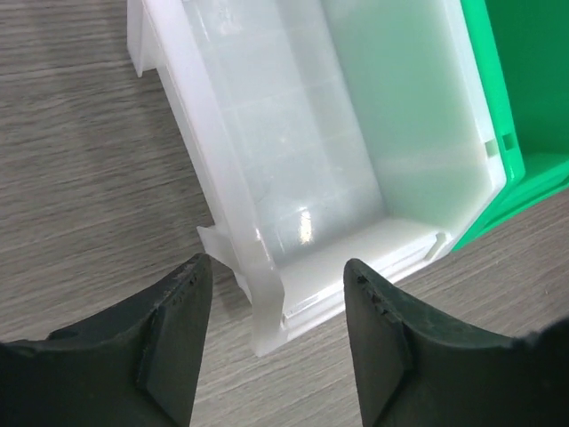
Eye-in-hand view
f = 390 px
The 3D distance between pixel (41, 398) and pixel (492, 131) comes to 17.6 cm.
Along the camera's viewing axis, pixel (291, 145) is 21.0 cm out.
Pixel (367, 51) has a depth from the camera of 19.9 cm.
The 3D distance between pixel (316, 178) and pixel (367, 51) comes to 7.1 cm.
In the comparison between pixel (492, 131) and pixel (316, 178), the closer to the camera is pixel (492, 131).
The scene depth at pixel (283, 371) is 21.2 cm.
